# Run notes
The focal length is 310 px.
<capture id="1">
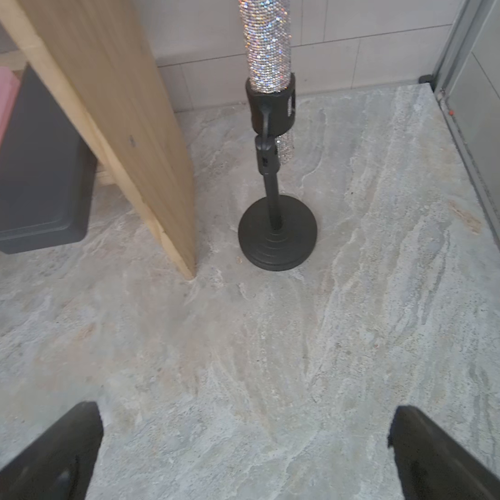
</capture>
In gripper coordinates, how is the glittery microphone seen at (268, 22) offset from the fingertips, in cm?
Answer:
1.6 right, 12.3 up, 21.6 forward
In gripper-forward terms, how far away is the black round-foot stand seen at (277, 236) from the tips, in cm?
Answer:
32.1
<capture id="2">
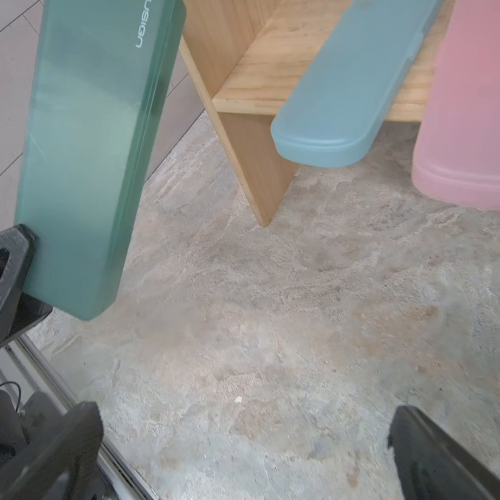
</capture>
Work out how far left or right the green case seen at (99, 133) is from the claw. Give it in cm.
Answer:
8.9 left
